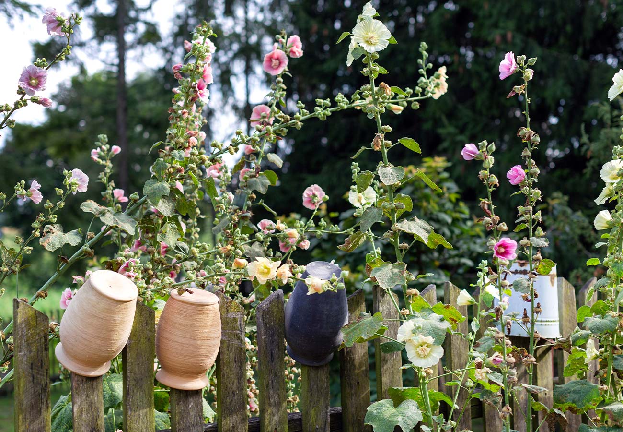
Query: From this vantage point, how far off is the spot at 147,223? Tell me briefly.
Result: Close to 7 ft.
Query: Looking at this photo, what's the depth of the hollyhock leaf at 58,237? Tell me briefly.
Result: Somewhere near 6 ft.
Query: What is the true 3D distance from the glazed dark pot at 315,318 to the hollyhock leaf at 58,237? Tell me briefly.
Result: Somewhere around 2 ft.
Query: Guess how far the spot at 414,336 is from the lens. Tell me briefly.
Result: Close to 6 ft.
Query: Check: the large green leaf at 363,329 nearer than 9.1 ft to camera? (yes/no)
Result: yes
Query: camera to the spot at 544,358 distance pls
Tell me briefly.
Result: 8 ft.
